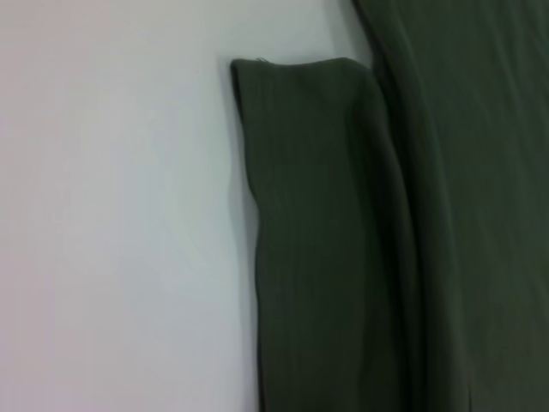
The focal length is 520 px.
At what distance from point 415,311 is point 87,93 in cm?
15.6

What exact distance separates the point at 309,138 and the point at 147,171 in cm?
7.7

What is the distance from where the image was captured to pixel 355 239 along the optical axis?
0.231 metres

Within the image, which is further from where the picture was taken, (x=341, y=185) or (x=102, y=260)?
(x=341, y=185)

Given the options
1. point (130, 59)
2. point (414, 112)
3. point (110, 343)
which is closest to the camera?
point (110, 343)

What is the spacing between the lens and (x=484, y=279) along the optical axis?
0.865 ft

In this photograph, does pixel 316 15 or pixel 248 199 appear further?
pixel 316 15

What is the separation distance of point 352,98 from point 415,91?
0.031 m

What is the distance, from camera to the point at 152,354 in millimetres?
173

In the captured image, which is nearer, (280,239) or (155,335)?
(155,335)

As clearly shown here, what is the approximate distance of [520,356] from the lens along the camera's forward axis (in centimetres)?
26.0

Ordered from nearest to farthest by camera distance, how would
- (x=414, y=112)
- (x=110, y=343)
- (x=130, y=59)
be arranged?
(x=110, y=343)
(x=130, y=59)
(x=414, y=112)

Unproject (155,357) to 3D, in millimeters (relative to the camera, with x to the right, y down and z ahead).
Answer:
(-37, 49, 174)

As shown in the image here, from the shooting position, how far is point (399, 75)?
0.842 ft

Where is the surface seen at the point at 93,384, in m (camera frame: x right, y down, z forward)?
(-0.054, 0.054, 0.162)

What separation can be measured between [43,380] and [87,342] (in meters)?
0.016

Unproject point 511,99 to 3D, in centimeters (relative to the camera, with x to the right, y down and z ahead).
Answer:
(15.4, -7.0, 33.5)

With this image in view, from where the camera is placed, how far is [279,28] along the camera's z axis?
0.829 ft

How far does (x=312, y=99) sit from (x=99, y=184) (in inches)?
4.21

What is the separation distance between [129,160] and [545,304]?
9.05 inches

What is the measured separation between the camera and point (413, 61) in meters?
0.261

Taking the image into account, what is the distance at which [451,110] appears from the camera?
11.73 inches

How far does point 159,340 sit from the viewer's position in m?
0.176
